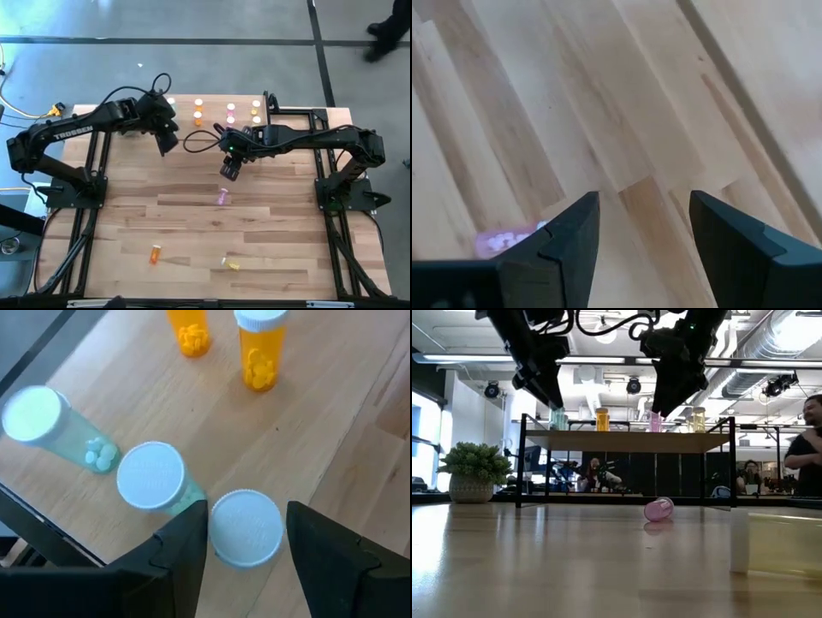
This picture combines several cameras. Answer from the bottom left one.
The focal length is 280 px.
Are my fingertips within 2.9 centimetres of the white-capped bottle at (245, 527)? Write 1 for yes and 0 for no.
1
